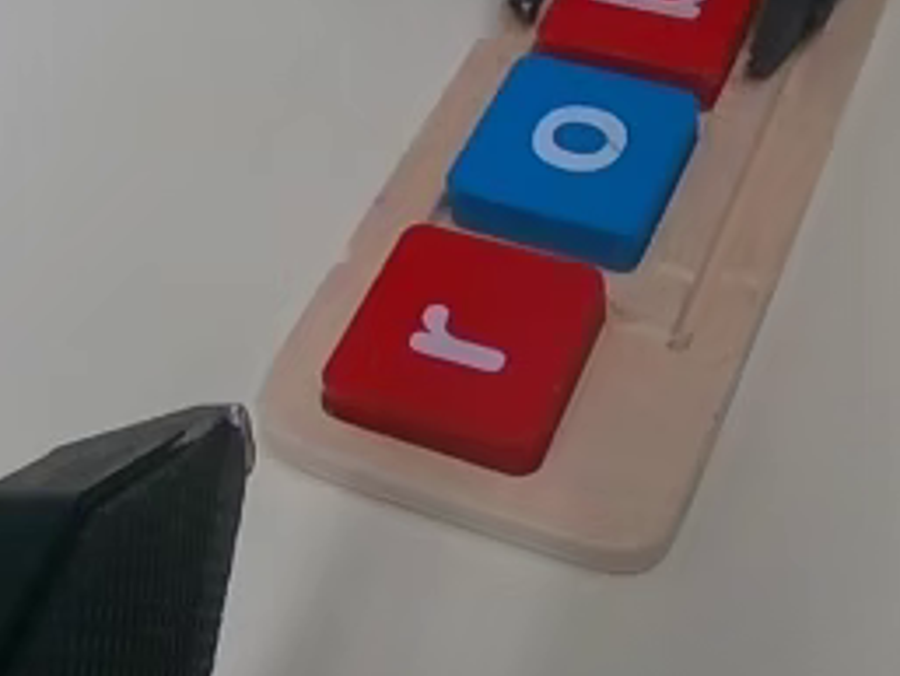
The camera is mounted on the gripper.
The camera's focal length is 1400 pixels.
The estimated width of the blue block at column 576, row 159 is 3.1 cm.
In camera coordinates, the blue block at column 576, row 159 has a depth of 20.2 cm.
